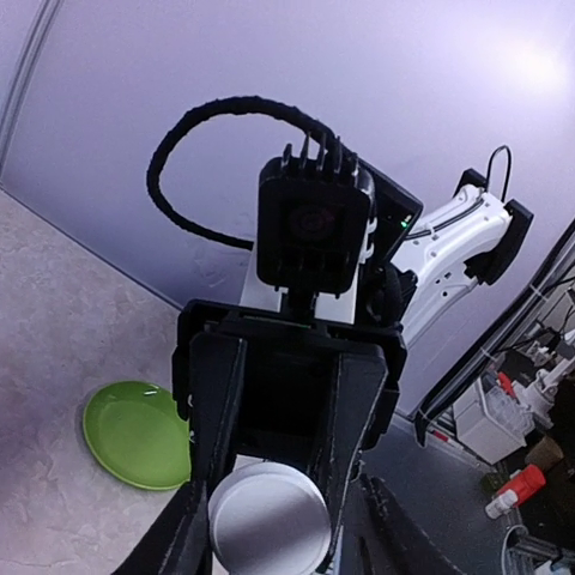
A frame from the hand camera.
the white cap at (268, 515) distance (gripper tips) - 0.3in.
